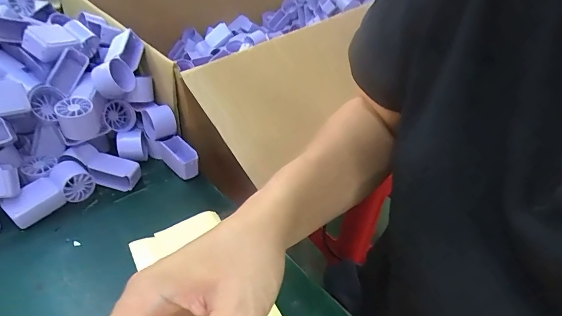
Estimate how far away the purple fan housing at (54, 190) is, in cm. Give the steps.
Opposite edges: (12, 220), (87, 170)
Physical span ≈ 10.3 cm
Apparent span = √((87 - 12)² + (220 - 170)²) = 90 px
Focal length ≈ 380 px
Distance = focal length · physical span / apparent span = 380 · 10.3 / 90 = 43.5 cm
